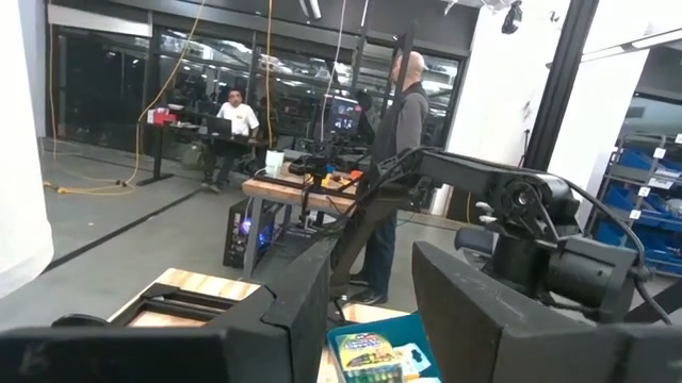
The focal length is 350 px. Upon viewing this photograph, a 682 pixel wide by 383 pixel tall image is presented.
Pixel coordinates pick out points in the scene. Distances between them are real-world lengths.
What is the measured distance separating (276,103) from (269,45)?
74.2cm

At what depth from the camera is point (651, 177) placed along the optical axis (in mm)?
3612

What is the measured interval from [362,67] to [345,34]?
47.5cm

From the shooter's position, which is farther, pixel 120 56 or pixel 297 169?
pixel 120 56

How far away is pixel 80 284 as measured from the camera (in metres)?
2.226

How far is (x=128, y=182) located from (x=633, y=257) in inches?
197.05

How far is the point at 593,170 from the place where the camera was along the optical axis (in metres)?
3.662

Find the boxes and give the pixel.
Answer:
(379, 356)

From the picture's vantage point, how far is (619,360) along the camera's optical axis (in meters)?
0.037

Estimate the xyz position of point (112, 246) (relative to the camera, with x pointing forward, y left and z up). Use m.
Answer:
(2.772, 1.871, -0.418)

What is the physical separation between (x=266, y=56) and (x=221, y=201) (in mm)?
1977

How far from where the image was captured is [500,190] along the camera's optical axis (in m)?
0.406

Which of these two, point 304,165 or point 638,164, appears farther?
point 638,164

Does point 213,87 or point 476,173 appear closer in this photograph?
point 476,173

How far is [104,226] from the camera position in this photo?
121.97 inches

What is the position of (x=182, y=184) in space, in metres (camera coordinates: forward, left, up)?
(4.730, 2.207, 0.141)

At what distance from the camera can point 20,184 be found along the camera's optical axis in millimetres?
181

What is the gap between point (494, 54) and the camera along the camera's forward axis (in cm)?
445.0
